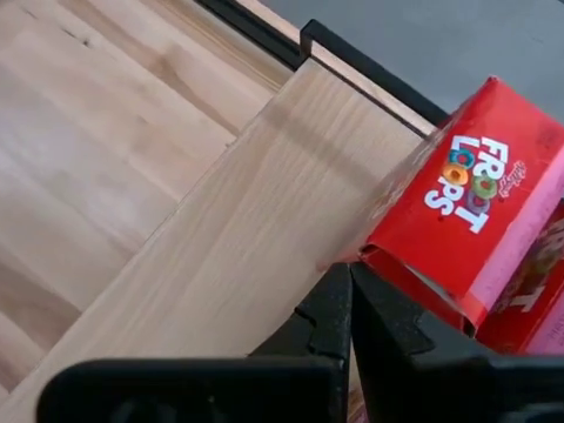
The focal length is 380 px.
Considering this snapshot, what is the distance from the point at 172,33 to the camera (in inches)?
16.76

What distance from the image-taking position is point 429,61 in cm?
124.1

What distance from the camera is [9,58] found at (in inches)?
16.68

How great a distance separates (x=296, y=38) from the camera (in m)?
0.414

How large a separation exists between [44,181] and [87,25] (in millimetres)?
177

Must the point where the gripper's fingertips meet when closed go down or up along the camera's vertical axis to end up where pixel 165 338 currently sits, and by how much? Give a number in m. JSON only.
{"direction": "down", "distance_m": 0.052}

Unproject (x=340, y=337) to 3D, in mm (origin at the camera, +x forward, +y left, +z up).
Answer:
(64, -10, -21)

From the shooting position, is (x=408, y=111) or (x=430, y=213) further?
(x=408, y=111)

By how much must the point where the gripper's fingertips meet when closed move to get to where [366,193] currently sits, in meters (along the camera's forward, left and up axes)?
(0.123, -0.031, 0.030)

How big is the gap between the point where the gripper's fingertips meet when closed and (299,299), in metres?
0.116

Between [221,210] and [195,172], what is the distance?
0.170 metres

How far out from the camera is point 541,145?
0.378 ft

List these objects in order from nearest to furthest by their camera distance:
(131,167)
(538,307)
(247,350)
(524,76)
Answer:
(538,307) < (247,350) < (131,167) < (524,76)

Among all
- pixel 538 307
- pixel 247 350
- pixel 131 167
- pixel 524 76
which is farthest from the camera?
pixel 524 76

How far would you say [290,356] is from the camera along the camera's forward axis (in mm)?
58

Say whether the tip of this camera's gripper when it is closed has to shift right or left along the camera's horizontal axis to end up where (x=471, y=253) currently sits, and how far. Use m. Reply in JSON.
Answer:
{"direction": "right", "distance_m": 0.034}

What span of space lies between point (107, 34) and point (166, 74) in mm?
80

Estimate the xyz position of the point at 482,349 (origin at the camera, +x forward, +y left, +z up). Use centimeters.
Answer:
(5.8, -3.2, -2.2)

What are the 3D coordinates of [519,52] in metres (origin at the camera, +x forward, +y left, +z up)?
(1.232, -0.814, 0.546)

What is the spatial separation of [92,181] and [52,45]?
0.161m

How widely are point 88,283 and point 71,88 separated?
20.3cm

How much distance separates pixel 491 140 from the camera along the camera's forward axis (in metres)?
0.116

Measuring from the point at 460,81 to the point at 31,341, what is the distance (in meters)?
1.306

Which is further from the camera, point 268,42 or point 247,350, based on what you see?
point 268,42

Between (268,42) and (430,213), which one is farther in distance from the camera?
(268,42)

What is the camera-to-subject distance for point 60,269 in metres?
0.375

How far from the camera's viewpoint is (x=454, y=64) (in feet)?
4.049
